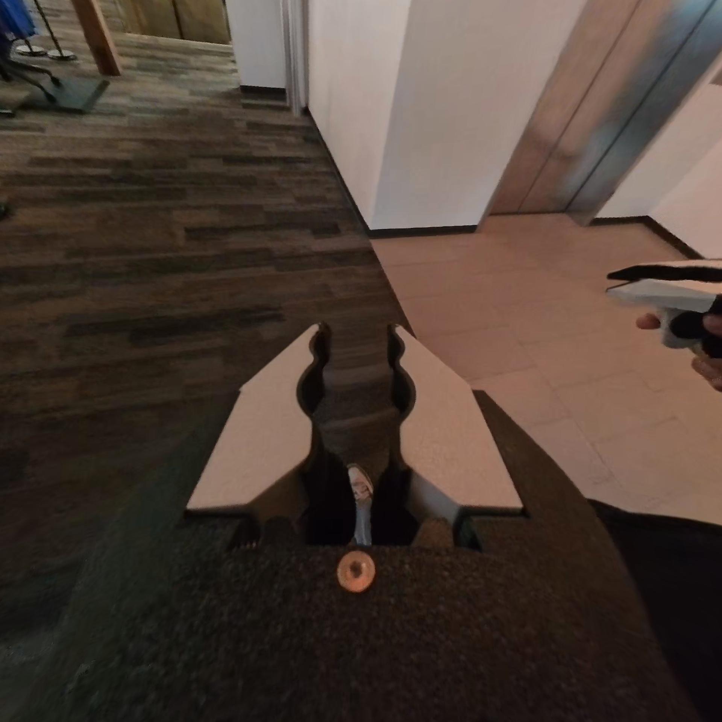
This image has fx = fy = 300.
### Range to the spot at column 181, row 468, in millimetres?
Depth: 71 millimetres.

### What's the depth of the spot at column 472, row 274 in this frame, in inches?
It's roughly 82.5 inches from the lens.

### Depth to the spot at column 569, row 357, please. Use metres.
Somewhere near 1.783 metres.

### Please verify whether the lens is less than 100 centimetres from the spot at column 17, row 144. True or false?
False

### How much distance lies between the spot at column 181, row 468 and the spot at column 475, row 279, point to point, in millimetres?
About 2247 millimetres, straight-line.

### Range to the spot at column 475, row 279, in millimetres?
Depth: 2076 millimetres.

